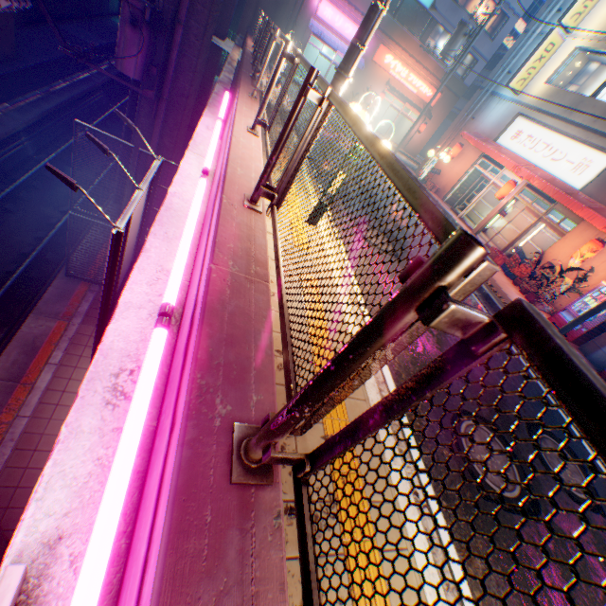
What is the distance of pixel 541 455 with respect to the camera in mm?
5074

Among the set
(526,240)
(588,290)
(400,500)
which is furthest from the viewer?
(526,240)

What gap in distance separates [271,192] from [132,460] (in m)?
2.51

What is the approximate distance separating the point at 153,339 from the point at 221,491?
0.98 meters

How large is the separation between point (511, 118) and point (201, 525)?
2150 cm

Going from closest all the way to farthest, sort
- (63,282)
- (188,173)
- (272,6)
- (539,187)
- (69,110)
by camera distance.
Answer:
1. (188,173)
2. (63,282)
3. (539,187)
4. (69,110)
5. (272,6)

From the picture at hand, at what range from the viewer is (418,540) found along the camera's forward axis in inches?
106

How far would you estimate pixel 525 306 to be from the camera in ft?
2.34

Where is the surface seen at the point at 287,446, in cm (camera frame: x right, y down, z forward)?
(-14, 126, 267)

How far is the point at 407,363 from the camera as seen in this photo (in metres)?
4.94

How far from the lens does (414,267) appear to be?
0.81 metres

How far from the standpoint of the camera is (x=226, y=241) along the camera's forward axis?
98.8 inches

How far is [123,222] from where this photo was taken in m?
4.04

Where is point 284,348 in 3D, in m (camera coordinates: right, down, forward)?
(-0.11, 0.28, 1.85)

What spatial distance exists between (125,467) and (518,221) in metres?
19.8

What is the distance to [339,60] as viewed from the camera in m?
27.0

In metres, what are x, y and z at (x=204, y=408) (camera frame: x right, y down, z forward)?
(-0.48, 0.51, 1.47)

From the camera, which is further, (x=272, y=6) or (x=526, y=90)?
(x=272, y=6)

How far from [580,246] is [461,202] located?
863 cm

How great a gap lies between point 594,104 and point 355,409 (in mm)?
17627

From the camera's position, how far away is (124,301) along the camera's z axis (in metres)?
2.55

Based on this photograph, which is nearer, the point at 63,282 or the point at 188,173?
the point at 188,173

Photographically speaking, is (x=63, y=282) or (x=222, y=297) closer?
(x=222, y=297)
